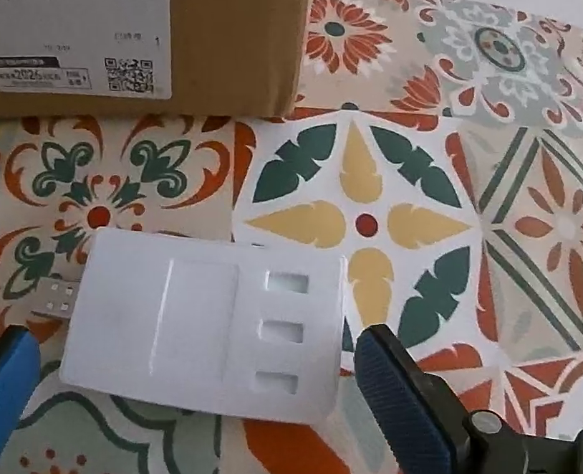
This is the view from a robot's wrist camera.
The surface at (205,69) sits 13.4 cm from the camera.
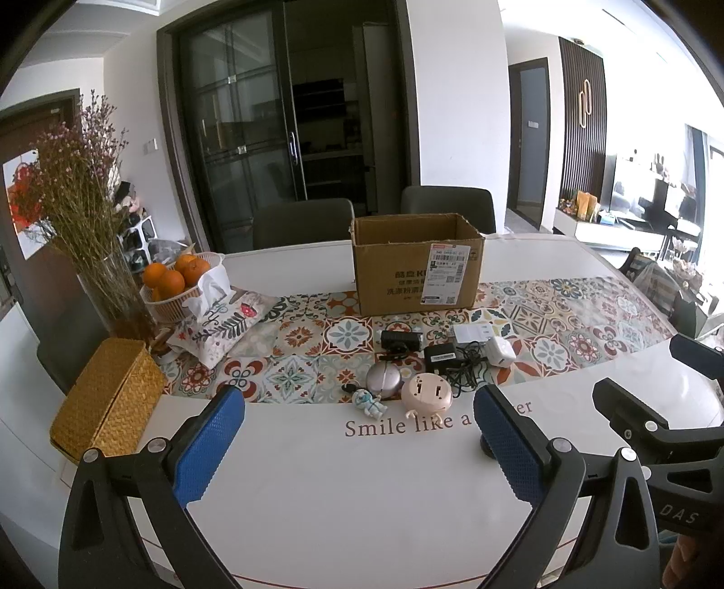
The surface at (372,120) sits 147.4 cm from the camera.
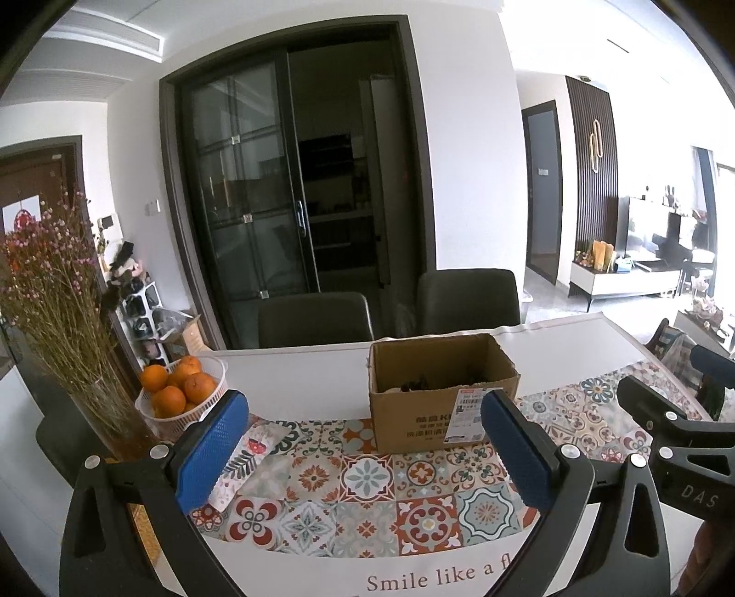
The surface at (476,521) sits 31.6 cm from the camera.
